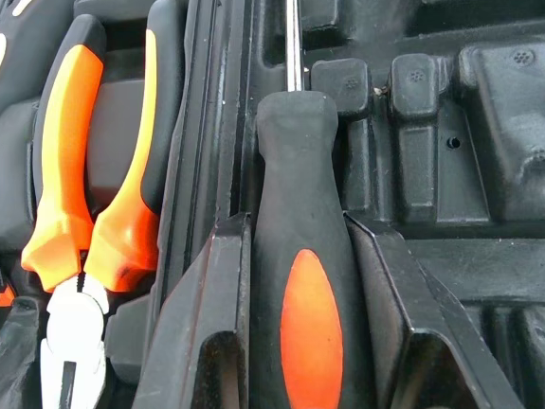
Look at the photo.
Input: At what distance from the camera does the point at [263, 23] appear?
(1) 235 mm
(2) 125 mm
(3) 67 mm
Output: 2
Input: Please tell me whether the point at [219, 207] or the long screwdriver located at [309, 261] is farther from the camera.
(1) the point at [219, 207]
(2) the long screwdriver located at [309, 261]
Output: 1
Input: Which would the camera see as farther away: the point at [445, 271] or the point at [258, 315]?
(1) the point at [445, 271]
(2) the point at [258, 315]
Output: 1
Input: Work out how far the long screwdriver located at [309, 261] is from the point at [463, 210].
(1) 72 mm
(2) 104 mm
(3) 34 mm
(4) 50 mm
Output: 4
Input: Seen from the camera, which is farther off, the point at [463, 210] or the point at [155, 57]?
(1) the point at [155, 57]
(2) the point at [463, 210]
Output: 1
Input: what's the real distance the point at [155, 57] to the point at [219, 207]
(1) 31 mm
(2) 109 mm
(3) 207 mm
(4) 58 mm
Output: 4
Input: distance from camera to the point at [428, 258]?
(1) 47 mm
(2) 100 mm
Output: 2
